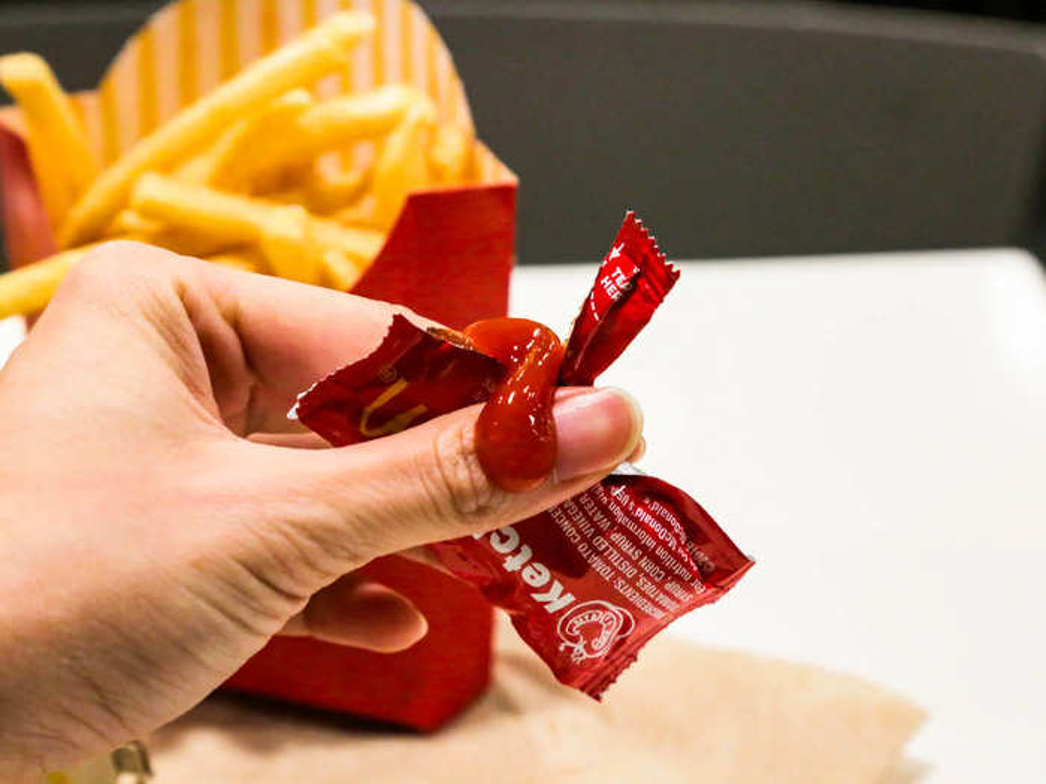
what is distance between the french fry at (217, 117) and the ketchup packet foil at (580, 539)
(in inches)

approx. 6.3 inches

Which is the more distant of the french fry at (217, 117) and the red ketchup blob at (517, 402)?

the french fry

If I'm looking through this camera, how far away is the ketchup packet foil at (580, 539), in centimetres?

approx. 30.7 centimetres

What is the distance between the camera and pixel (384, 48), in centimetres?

approx. 44.5 centimetres

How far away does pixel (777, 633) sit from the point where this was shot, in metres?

approx. 0.443 metres

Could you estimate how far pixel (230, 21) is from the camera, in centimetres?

approx. 45.0 centimetres

